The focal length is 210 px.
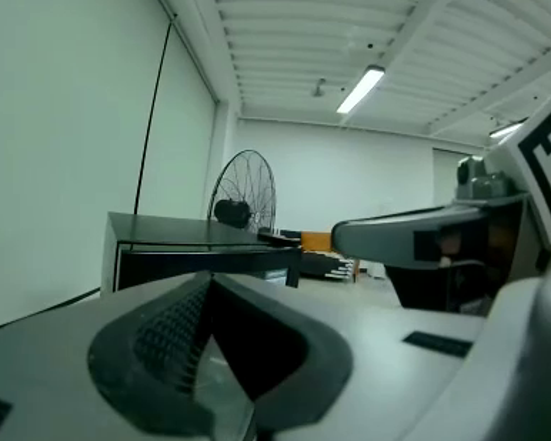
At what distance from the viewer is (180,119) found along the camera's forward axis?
174.7cm

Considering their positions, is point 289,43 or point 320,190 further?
point 320,190

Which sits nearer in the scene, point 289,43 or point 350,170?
point 289,43

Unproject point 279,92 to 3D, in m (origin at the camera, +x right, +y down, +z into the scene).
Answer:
(0.159, -2.087, 3.209)

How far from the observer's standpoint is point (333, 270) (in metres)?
3.79

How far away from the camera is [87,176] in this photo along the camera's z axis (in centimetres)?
76.8

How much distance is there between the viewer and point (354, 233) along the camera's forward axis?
0.14 m

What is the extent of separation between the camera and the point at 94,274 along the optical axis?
0.95 meters

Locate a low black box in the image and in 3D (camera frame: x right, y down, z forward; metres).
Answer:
(180, 251), at (-0.136, 0.051, 0.302)

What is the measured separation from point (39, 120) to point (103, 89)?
424 mm

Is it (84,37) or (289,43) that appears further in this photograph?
(289,43)

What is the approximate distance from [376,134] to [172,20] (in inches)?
163.56

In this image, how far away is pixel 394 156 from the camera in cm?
422.4

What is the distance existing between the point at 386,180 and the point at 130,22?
464.9 cm

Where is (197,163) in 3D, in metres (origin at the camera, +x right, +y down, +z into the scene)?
(-0.952, -0.697, 2.491)

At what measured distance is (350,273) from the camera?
12.508 feet

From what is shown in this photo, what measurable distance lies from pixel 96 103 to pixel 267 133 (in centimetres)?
356.8

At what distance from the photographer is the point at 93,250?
35.96 inches
